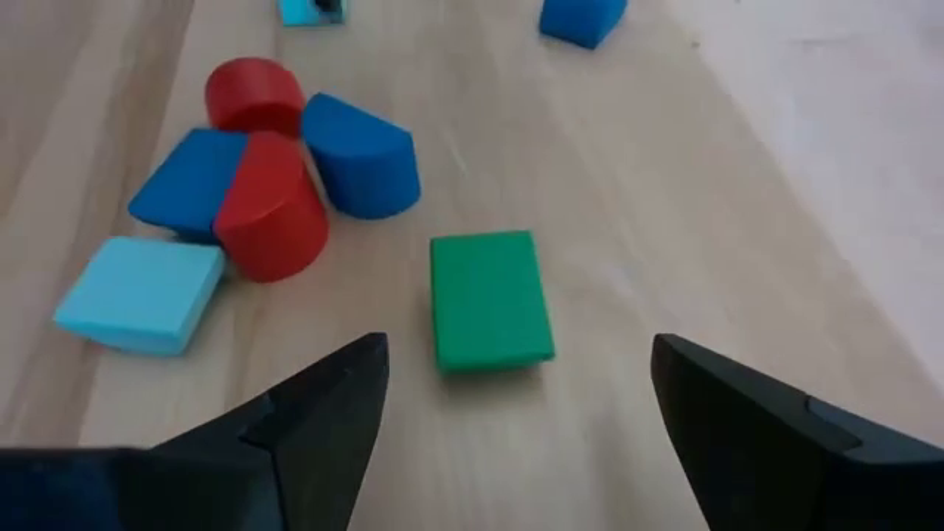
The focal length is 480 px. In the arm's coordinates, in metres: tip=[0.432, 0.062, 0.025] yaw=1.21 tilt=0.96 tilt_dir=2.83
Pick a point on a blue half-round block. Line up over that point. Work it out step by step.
Blue half-round block: at (362, 155)
Spot straight below the gripper: (518, 365)
Gap right in the image ≈ -0.043 m
Gap up in the image ≈ 0.061 m
Image right, in the arm's axes = (cos(yaw), sin(yaw)) = (cos(1.21), sin(1.21)) = (0.353, 0.936)
Image up, in the arm's axes = (-sin(yaw), cos(yaw)) = (-0.936, 0.353)
Move = gap right × image right + gap up × image up = -0.043 × (0.353, 0.936) + 0.061 × (-0.936, 0.353) = (-0.072, -0.019) m
Target = tip + move = (0.432, 0.062) + (-0.072, -0.019) = (0.360, 0.043) m
Distance to move = √((-0.072)² + (-0.019)²) = 0.074 m
Lined up already (within 0.02 m)? 0.074 ≥ 0.02, so no
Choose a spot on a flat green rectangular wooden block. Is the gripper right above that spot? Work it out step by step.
Flat green rectangular wooden block: at (490, 300)
Spot straight below the gripper: (518, 365)
Gap right in the image ≈ -0.006 m
Gap up in the image ≈ 0.017 m
Image right, in the arm's axes = (cos(yaw), sin(yaw)) = (cos(1.21), sin(1.21)) = (0.353, 0.936)
Image up, in the arm's axes = (-sin(yaw), cos(yaw)) = (-0.936, 0.353)
Move = gap right × image right + gap up × image up = -0.006 × (0.353, 0.936) + 0.017 × (-0.936, 0.353) = (-0.018, 0.000) m
Target = tip + move = (0.432, 0.062) + (-0.018, 0.000) = (0.414, 0.062) m
Distance to move = √((-0.018)² + 0.000²) = 0.018 m
Lined up (within 0.02 m)? 0.018 < 0.02, so yes
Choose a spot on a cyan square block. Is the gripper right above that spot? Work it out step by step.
Cyan square block: at (143, 295)
Spot straight below the gripper: (518, 365)
Gap right in the image ≈ -0.102 m
Gap up in the image ≈ 0.020 m
Image right, in the arm's axes = (cos(yaw), sin(yaw)) = (cos(1.21), sin(1.21)) = (0.353, 0.936)
Image up, in the arm's axes = (-sin(yaw), cos(yaw)) = (-0.936, 0.353)
Move = gap right × image right + gap up × image up = -0.102 × (0.353, 0.936) + 0.020 × (-0.936, 0.353) = (-0.055, -0.088) m
Target = tip + move = (0.432, 0.062) + (-0.055, -0.088) = (0.377, -0.026) m
Distance to move = √((-0.055)² + (-0.088)²) = 0.104 m
Lined up (within 0.02 m)? 0.104 ≥ 0.02, so no
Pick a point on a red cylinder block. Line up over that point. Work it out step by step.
Red cylinder block: at (272, 207)
Spot straight below the gripper: (518, 365)
Gap right in the image ≈ -0.067 m
Gap up in the image ≈ 0.043 m
Image right, in the arm's axes = (cos(yaw), sin(yaw)) = (cos(1.21), sin(1.21)) = (0.353, 0.936)
Image up, in the arm's axes = (-sin(yaw), cos(yaw)) = (-0.936, 0.353)
Move = gap right × image right + gap up × image up = -0.067 × (0.353, 0.936) + 0.043 × (-0.936, 0.353) = (-0.064, -0.048) m
Target = tip + move = (0.432, 0.062) + (-0.064, -0.048) = (0.368, 0.014) m
Distance to move = √((-0.064)² + (-0.048)²) = 0.080 m
Lined up already (within 0.02 m)? 0.080 ≥ 0.02, so no
